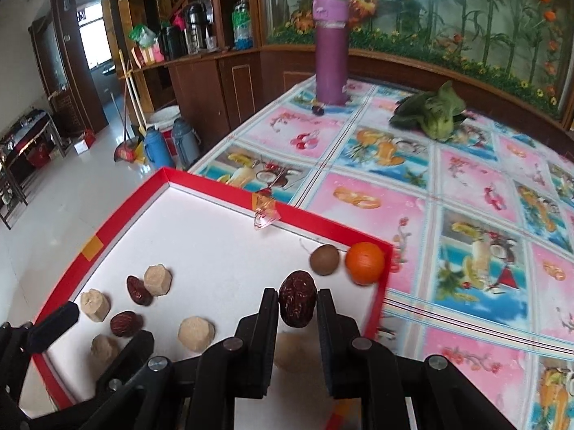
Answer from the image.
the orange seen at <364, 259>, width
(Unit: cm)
3.1
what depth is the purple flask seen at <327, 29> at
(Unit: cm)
33.0
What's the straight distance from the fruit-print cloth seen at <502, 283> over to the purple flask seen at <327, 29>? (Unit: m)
0.455
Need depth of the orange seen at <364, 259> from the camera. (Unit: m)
0.185
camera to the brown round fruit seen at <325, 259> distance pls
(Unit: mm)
196
